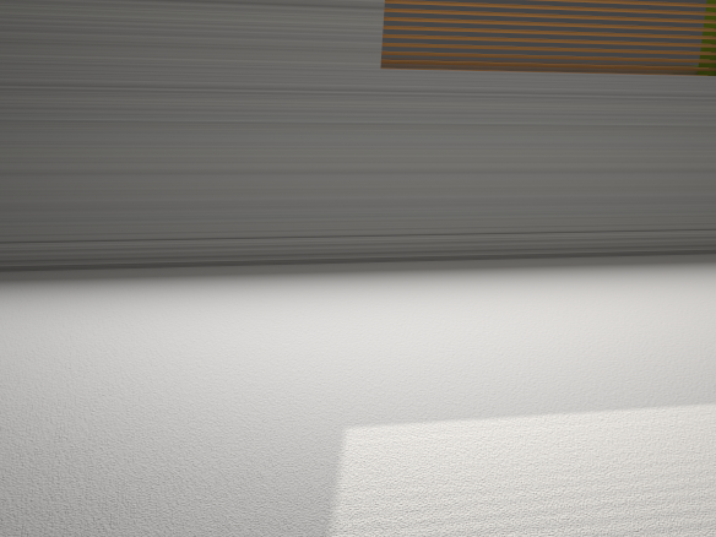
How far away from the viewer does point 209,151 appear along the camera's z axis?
3446 millimetres

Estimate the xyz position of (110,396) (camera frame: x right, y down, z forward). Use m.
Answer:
(-0.60, 0.30, 2.73)

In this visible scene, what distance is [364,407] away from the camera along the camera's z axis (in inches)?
108

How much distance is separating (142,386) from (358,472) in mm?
644

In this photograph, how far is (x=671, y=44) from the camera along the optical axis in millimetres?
3721

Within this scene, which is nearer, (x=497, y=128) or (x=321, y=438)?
(x=321, y=438)

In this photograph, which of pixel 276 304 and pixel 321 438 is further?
pixel 276 304

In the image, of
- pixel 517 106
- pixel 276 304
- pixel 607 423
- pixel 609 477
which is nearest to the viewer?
pixel 609 477

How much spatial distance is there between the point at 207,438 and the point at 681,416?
1.17 m

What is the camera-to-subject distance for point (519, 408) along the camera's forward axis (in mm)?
2775

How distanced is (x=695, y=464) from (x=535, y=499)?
0.44m

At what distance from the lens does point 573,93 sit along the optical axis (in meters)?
3.63

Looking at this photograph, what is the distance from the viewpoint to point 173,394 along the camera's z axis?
109 inches

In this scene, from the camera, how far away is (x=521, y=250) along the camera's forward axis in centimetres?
380

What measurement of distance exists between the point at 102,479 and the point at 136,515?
156 mm

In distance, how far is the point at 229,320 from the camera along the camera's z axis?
3.19m

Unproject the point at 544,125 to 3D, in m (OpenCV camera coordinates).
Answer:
(0.64, -0.48, 3.65)

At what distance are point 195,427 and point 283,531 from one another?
0.46 meters

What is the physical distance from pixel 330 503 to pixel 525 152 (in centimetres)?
170

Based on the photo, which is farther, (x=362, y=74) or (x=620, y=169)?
(x=620, y=169)

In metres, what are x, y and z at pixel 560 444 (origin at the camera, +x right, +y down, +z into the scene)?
(0.48, 0.41, 2.62)

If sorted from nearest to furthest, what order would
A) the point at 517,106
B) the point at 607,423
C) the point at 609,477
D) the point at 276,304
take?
the point at 609,477 → the point at 607,423 → the point at 276,304 → the point at 517,106

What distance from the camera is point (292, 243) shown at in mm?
3616
